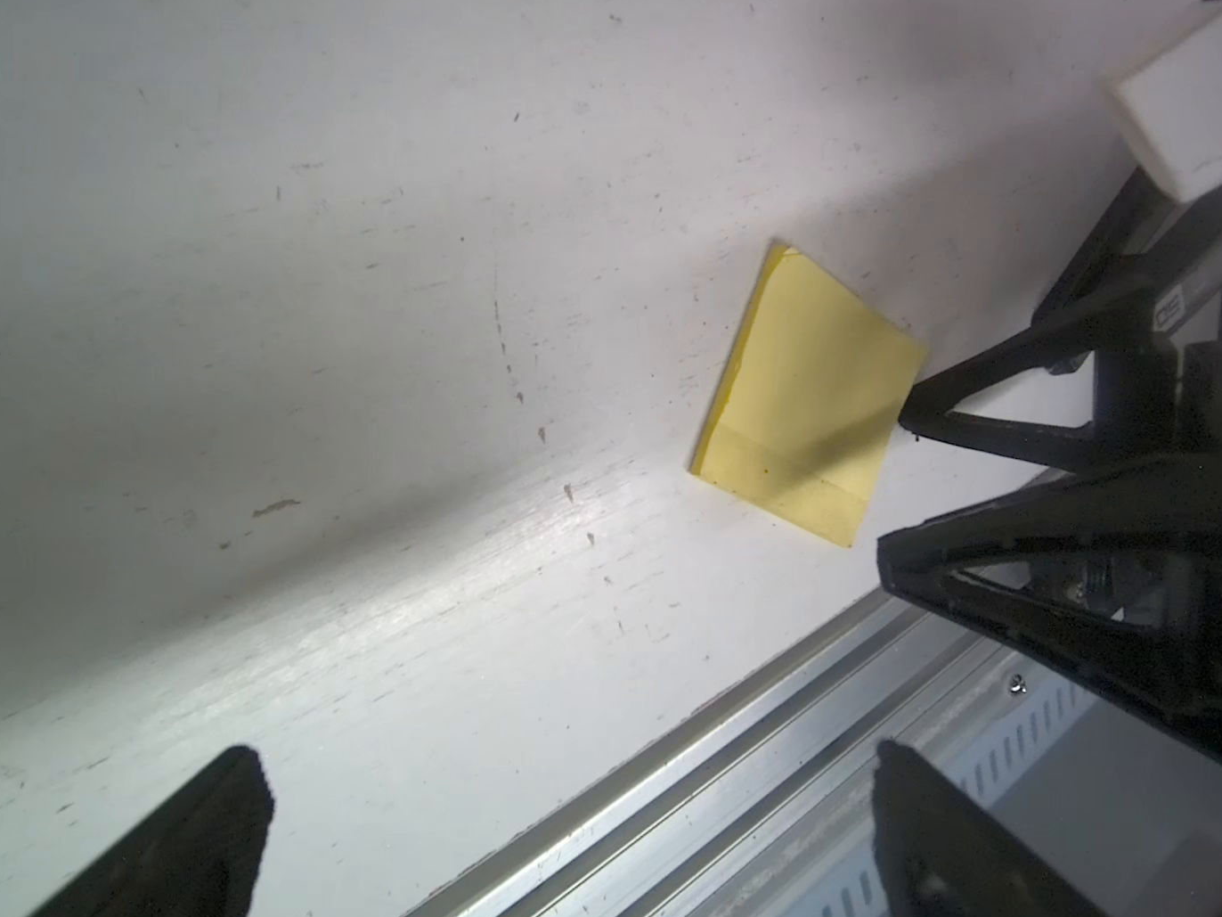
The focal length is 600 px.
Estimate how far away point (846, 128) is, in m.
0.207
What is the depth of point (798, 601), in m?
0.224
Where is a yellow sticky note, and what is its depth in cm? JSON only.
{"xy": [820, 372], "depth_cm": 21.2}
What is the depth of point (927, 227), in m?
0.229
